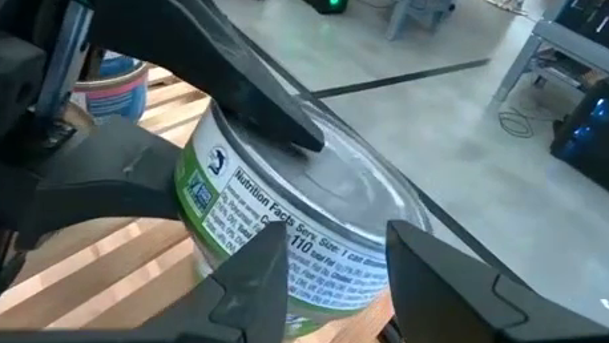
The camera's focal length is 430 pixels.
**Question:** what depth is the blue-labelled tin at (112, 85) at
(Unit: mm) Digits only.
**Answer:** 253

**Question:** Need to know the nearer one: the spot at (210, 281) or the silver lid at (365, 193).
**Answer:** spot at (210, 281)

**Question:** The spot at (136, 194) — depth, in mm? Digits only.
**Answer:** 135

